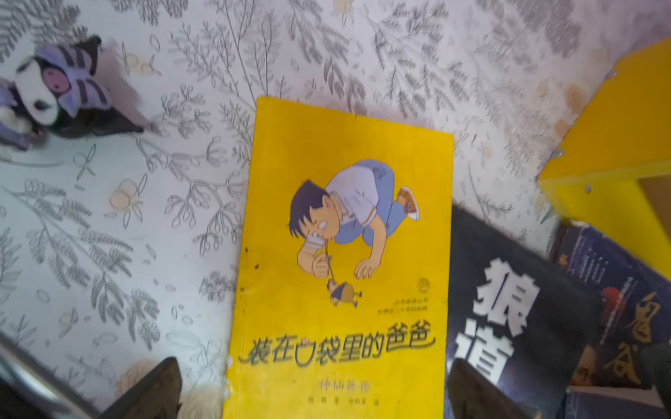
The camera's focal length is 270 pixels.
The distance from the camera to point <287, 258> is 17.7 cm.
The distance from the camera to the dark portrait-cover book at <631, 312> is 29.0 cm.
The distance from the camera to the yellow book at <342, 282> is 18.6 cm.
